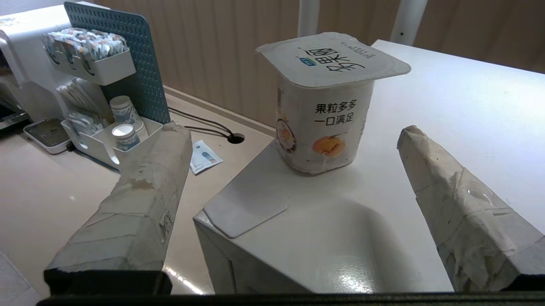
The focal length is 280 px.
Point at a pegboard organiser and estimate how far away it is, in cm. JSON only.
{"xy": [141, 86], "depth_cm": 77.2}
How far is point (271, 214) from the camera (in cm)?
14.5
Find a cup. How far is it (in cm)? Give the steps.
Location: (127, 139)
Edges: (119, 124), (130, 148)
Apparent span = √((130 - 119)² + (148 - 124)²) = 26 px
Real span ≈ 7.0 cm
Depth = focal length × real span / apparent span = 280 × 7.0 / 26 = 75.4 cm
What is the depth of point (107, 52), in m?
0.657
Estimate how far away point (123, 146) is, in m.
0.736
